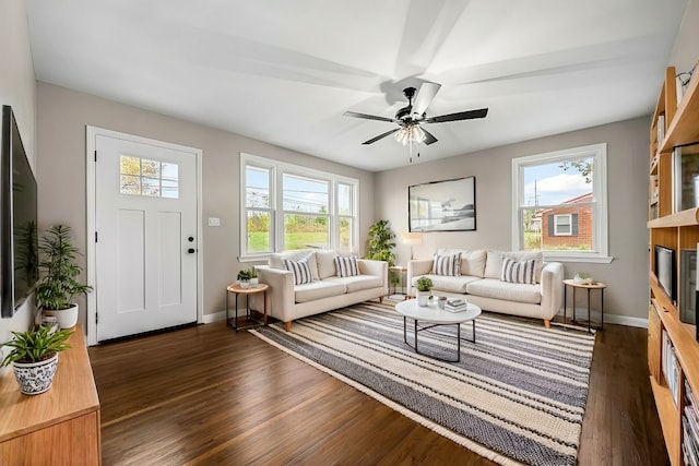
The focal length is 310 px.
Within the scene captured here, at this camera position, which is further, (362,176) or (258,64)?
(362,176)

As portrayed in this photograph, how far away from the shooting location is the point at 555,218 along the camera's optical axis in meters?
4.23

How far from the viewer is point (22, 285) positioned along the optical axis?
1383 mm

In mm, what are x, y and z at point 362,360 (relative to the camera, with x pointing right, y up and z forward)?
(108, -1099, 2623)

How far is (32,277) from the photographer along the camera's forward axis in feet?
5.77

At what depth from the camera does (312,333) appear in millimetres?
3344

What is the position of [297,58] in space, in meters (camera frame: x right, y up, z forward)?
(-0.40, 1.35, 2.36)

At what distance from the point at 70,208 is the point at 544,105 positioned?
4.80 metres

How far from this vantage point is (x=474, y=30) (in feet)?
6.57

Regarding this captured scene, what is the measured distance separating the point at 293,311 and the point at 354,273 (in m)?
1.47

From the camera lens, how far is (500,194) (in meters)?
4.63

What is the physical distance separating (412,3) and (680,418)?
2.38m

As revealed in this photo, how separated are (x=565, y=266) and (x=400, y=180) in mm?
3008

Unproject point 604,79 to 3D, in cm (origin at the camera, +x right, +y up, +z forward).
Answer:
(224, 135, 267)

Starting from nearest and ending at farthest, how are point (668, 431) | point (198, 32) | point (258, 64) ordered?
point (668, 431) → point (198, 32) → point (258, 64)

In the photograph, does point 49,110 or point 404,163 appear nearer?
point 49,110

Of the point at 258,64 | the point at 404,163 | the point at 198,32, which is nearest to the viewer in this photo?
the point at 198,32

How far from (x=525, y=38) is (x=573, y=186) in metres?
2.78

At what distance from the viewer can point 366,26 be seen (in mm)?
1996

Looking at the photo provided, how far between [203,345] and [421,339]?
85.0 inches

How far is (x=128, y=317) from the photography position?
3.18m

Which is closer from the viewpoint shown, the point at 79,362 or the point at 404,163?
the point at 79,362

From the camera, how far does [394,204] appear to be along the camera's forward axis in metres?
5.98
